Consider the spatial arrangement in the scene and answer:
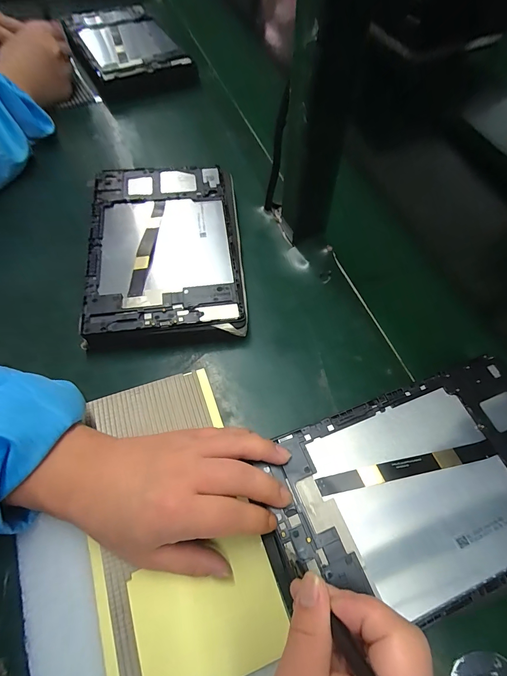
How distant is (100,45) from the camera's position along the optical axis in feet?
2.220

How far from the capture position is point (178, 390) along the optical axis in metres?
0.306

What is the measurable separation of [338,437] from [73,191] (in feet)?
1.365

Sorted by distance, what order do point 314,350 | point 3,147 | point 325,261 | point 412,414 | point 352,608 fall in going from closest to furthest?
1. point 352,608
2. point 412,414
3. point 314,350
4. point 325,261
5. point 3,147

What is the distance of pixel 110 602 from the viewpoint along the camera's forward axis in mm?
205

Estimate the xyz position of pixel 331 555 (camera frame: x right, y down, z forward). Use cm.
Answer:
(5.4, 15.1, 19.2)

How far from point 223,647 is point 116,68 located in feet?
2.408

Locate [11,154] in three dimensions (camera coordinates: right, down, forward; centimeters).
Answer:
(-28.1, -20.6, 45.0)

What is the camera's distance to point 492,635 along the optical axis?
0.179 meters

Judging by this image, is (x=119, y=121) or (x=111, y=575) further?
(x=119, y=121)

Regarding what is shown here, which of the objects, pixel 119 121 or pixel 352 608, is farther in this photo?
pixel 119 121

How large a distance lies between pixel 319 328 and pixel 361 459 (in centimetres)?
15.0

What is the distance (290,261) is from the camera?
0.395 meters

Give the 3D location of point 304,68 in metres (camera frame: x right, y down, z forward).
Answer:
(0.043, -0.199, 0.282)

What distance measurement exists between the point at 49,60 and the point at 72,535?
0.621 metres

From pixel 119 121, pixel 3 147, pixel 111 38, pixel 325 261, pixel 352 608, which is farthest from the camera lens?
pixel 111 38

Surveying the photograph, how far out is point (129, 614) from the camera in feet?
0.659

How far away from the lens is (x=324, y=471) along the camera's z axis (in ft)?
0.745

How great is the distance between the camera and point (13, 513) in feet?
0.750

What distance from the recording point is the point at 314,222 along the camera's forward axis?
0.403 metres

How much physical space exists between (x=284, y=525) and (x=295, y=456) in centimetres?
5.0

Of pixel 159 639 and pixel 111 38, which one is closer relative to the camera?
pixel 159 639

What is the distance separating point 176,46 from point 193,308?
0.509 m
